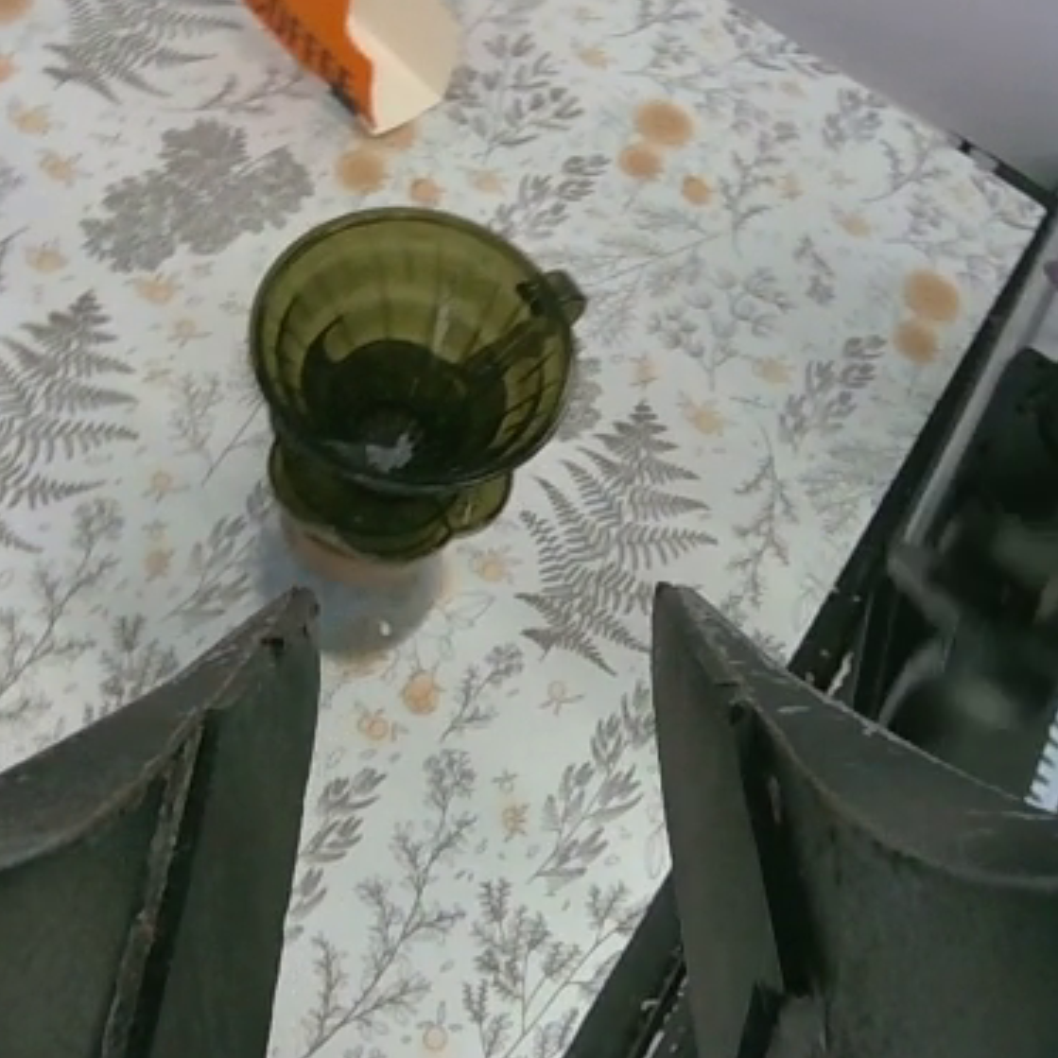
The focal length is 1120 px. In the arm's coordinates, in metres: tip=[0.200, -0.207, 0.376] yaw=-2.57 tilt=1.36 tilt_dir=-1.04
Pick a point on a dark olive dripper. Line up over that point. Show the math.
Dark olive dripper: at (412, 347)
Going straight down, the gripper lands at: (339, 921)
Offset right in the image ≈ 0.008 m
Offset up in the image ≈ 0.179 m
Image right, in the arm's axes = (cos(yaw), sin(yaw)) = (cos(-2.57), sin(-2.57)) = (-0.841, -0.541)
Image up, in the arm's axes = (-sin(yaw), cos(yaw)) = (0.541, -0.841)
Move = offset right * image right + offset up * image up = 0.008 * (-0.841, -0.541) + 0.179 * (0.541, -0.841) = (0.090, -0.155) m
Goal = tip + move = (0.200, -0.207) + (0.090, -0.155) = (0.290, -0.362) m
Length of the move = sqrt(0.090^2 + (-0.155)^2) = 0.179 m
Lined up before moving (within 0.02 m)? 0.179 >= 0.02, so no
